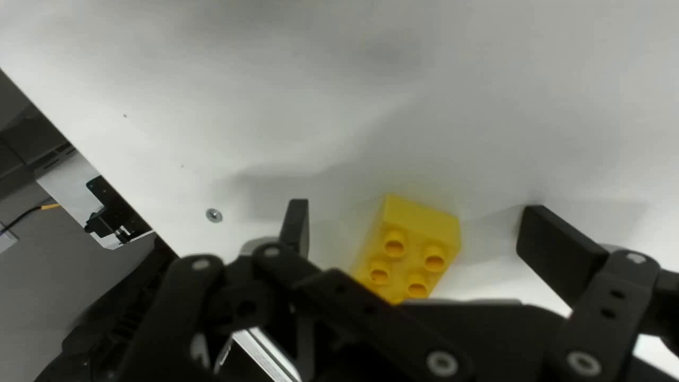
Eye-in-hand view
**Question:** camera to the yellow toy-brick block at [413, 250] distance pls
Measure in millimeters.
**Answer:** 153 mm

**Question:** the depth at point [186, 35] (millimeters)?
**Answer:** 140 mm

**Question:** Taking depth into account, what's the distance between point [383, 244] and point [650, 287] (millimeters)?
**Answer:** 81 mm

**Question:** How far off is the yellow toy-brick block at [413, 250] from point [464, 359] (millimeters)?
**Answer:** 85 mm

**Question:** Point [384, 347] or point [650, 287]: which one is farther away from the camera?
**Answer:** point [650, 287]

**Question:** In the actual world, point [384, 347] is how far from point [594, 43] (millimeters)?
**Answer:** 113 mm

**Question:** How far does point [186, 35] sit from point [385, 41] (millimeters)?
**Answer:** 72 mm

